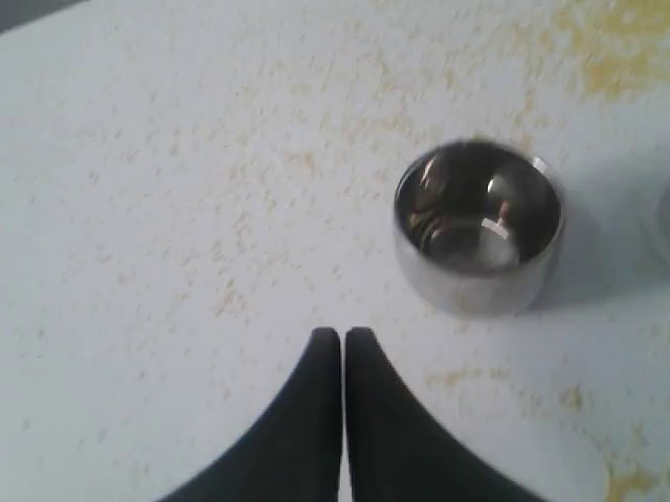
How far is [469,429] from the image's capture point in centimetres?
24.3

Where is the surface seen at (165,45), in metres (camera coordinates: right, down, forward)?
(-0.130, -0.142, 0.403)

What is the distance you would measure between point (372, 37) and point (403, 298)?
0.191 meters

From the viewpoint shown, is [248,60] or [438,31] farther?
[248,60]

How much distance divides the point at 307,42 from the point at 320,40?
0.033 feet

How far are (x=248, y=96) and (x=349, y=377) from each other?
301 millimetres

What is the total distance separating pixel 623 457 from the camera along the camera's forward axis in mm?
225

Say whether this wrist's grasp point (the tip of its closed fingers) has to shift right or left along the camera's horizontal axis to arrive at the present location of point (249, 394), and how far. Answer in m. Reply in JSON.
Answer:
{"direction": "left", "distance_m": 0.046}

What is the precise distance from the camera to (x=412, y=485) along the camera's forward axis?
0.061 m

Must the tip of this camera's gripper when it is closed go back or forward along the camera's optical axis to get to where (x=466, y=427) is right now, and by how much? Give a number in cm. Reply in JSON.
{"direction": "forward", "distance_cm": 12.4}

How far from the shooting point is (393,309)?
0.274 meters

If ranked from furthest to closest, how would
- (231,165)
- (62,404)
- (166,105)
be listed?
(166,105)
(231,165)
(62,404)

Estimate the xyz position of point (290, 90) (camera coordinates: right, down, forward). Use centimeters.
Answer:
(-3.0, -9.5, 35.6)

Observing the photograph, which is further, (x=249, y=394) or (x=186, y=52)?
(x=186, y=52)

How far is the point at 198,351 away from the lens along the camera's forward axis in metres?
0.288

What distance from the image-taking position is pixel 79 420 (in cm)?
28.6

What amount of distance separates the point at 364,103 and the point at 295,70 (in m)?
0.061

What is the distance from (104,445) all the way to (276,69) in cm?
25.9

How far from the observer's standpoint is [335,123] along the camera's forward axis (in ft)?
1.100

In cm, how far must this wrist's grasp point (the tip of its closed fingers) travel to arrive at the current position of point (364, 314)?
15.8

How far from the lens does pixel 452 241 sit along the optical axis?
0.274 meters

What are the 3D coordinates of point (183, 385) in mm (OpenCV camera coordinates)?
(-81, 85, 281)

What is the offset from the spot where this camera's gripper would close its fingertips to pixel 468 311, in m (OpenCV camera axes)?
(0.060, 0.006, 0.118)

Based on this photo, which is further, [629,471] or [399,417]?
[629,471]

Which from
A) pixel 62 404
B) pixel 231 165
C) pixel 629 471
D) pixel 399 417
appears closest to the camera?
pixel 399 417

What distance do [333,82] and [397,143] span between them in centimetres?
7.0

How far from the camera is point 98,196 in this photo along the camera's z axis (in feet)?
1.150
